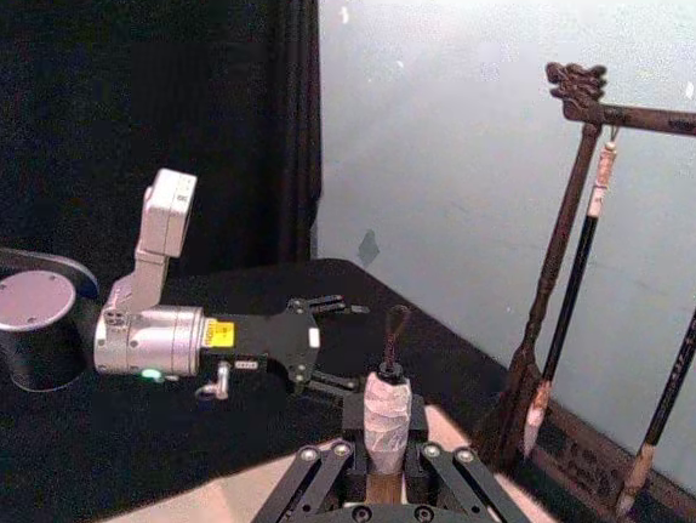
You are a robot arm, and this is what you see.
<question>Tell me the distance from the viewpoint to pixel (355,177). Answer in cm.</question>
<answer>88.6</answer>
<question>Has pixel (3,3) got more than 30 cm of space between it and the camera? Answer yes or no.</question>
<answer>yes</answer>
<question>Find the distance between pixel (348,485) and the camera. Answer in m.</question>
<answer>0.129</answer>
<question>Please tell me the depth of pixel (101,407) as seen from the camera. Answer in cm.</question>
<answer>50.7</answer>
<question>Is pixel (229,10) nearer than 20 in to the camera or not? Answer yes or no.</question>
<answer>no</answer>
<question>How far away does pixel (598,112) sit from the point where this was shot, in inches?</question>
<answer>12.5</answer>
